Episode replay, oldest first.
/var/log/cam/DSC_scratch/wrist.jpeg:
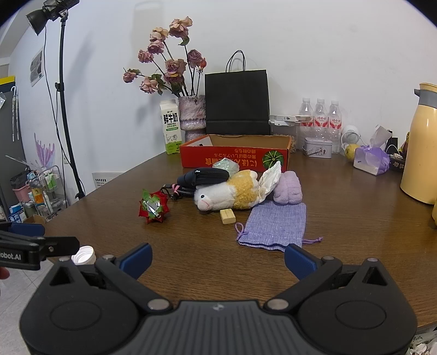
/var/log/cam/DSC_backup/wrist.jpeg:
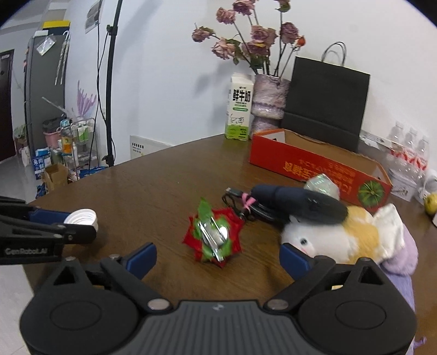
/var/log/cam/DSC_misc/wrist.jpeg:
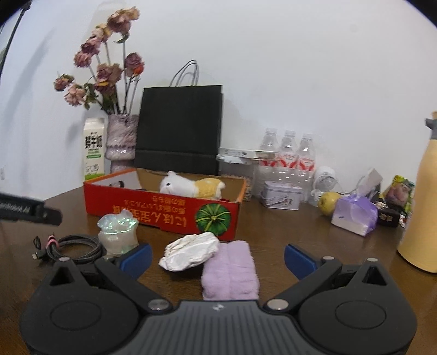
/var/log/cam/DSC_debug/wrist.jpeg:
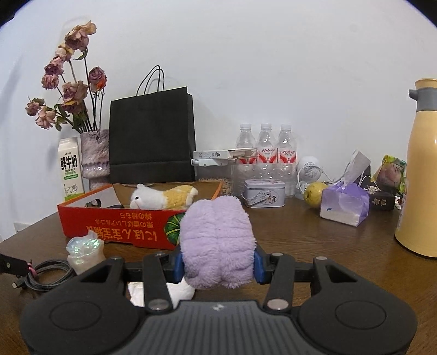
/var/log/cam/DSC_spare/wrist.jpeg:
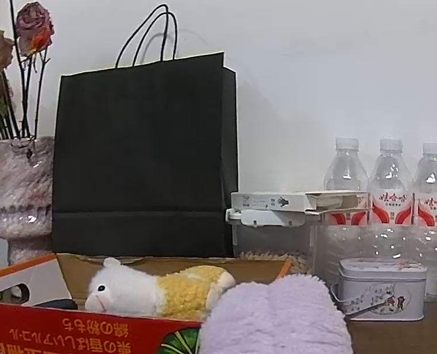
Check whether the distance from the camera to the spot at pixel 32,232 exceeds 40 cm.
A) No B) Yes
B)
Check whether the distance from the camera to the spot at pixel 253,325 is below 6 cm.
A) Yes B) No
B)
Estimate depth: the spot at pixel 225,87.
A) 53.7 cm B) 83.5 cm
A)
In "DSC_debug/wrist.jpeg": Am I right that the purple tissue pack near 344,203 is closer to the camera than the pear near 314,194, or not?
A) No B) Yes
B)
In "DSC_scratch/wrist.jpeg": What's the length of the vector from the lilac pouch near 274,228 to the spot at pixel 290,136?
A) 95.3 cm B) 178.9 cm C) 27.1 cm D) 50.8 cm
D)
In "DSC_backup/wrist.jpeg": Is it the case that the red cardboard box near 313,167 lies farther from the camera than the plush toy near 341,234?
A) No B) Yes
B)
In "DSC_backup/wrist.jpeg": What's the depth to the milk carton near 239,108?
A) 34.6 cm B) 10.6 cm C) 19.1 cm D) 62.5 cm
D)
